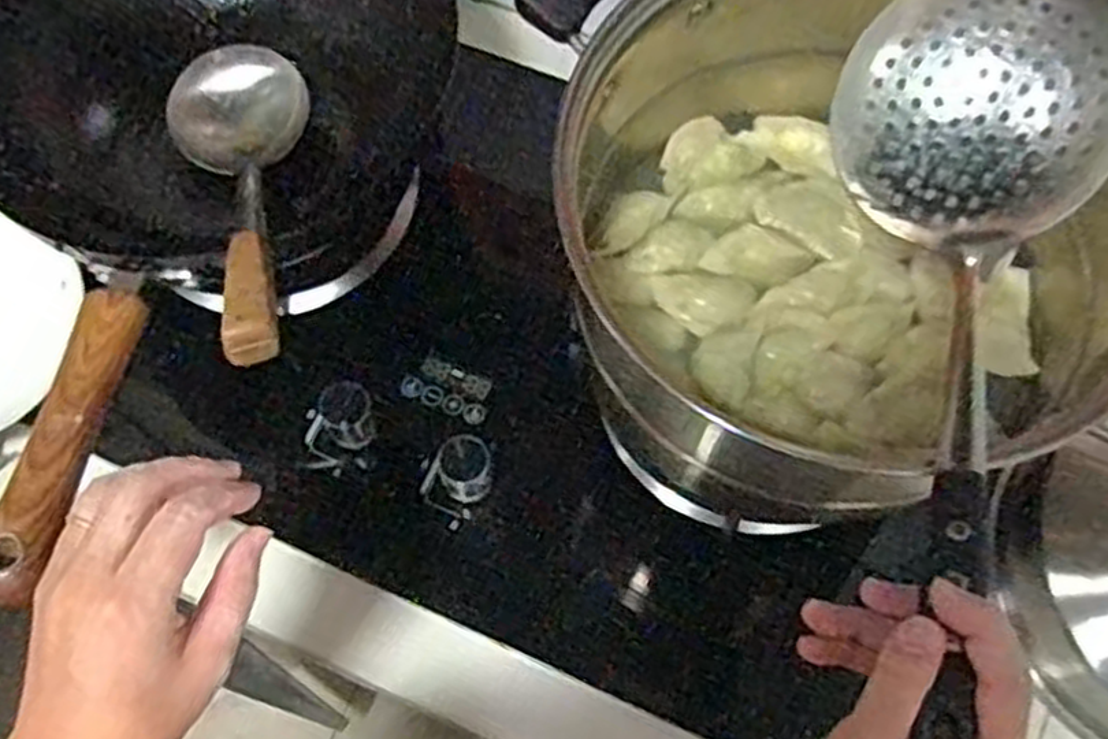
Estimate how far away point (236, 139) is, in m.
0.537
